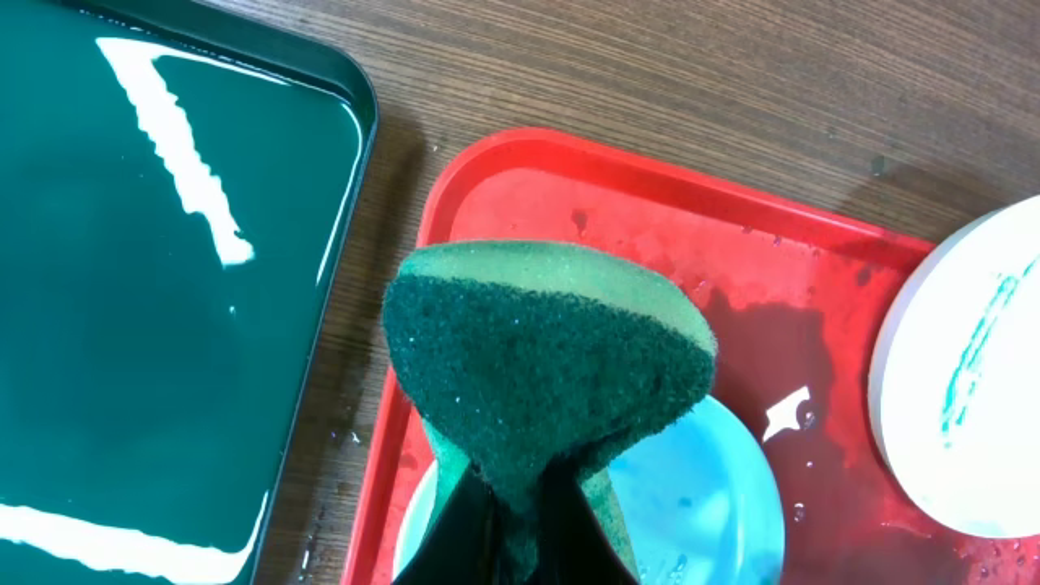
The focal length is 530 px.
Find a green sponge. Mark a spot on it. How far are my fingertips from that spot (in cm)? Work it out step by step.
Where the fingertips would meet: pixel (516, 480), depth ≈ 9.5 cm
Green sponge: pixel (554, 348), depth ≈ 7.7 cm
Ahead = object depth − fingertip depth = 7.7 − 9.5 = -1.8 cm
Right of the fingertips ≈ 0.6 cm
Down from the fingertips ≈ -2.6 cm
Straight-line distance = √(ahead² + right² + down²) = √((-1.8)² + 0.6² + (-2.6)²) = 3.2 cm
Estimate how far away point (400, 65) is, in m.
0.231
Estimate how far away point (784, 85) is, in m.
0.264
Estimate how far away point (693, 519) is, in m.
0.263
